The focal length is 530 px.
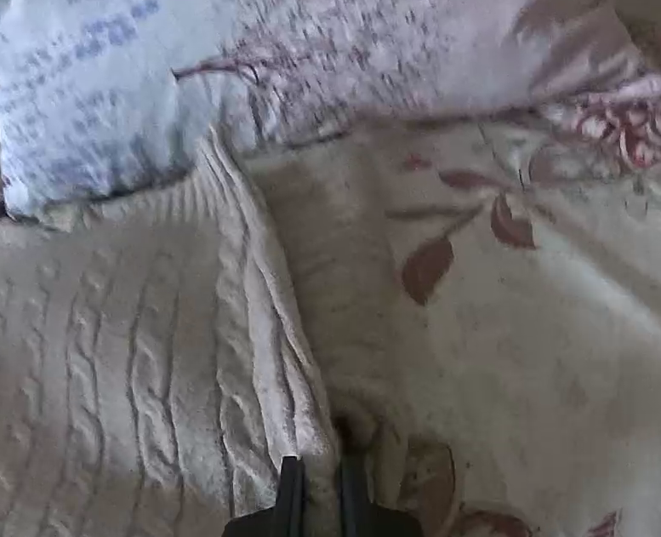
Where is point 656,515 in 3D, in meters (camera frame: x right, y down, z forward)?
(0.084, 0.060, 0.104)

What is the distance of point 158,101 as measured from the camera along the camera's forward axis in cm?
26.0

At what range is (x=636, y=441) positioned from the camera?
0.121 meters

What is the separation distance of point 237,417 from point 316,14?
0.641 feet

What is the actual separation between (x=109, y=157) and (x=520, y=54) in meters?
0.230

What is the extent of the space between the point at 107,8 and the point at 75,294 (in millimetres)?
159

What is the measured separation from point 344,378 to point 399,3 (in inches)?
7.28

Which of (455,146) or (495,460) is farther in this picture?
(455,146)

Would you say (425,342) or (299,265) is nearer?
(425,342)

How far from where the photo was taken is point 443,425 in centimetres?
14.4

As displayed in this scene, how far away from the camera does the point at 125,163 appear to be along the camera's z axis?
28.0 cm

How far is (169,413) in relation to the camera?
147 mm

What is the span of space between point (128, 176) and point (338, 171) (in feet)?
0.412

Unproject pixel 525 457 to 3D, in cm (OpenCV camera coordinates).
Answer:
(5.3, 5.0, 12.8)

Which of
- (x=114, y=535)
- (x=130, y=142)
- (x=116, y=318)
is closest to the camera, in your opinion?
(x=114, y=535)

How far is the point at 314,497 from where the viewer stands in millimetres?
108

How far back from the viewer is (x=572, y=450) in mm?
125

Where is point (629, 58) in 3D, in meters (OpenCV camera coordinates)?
(0.184, -0.137, 0.270)

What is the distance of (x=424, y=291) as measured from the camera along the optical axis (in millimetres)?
189

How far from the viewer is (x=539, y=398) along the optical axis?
0.464 ft

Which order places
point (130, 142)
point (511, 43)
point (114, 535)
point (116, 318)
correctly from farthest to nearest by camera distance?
point (130, 142) > point (511, 43) > point (116, 318) > point (114, 535)

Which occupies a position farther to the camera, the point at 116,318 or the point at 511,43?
the point at 511,43

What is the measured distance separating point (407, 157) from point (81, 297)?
17.4 centimetres
